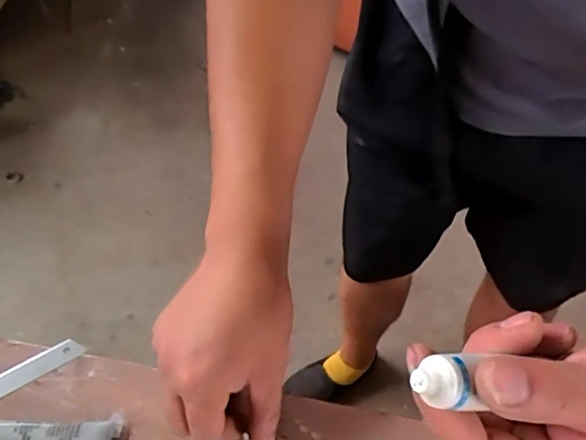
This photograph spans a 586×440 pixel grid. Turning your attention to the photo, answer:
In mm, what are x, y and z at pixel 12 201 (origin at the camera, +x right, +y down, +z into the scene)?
(-715, -47, 1343)

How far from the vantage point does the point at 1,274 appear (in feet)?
4.092

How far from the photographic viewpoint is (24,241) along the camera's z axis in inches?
50.95

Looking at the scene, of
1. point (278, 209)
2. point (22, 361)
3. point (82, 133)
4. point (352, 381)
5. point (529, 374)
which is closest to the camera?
point (529, 374)

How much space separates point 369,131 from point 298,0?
0.801 ft

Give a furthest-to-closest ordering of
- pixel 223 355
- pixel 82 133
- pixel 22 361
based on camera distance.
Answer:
1. pixel 82 133
2. pixel 22 361
3. pixel 223 355

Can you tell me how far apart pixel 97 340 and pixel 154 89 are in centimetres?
79.2

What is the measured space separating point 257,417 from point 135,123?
1.298 meters

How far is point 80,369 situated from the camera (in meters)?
0.404

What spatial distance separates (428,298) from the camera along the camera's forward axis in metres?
1.215

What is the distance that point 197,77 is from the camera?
1.645 meters

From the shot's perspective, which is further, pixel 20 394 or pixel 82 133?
pixel 82 133

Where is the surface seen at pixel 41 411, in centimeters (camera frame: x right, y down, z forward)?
(-18.5, 14.0, 38.4)

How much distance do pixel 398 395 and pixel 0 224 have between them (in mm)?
1016

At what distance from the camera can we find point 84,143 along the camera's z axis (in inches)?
57.41

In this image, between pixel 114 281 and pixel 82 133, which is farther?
pixel 82 133

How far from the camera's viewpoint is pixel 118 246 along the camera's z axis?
130.9cm

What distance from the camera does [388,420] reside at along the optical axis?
39.3cm

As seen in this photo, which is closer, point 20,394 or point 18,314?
point 20,394

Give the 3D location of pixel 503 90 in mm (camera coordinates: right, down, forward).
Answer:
(175, -108, 469)

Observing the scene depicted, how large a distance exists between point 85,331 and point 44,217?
0.343 meters

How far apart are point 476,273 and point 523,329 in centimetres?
106.0

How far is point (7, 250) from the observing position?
128.5cm
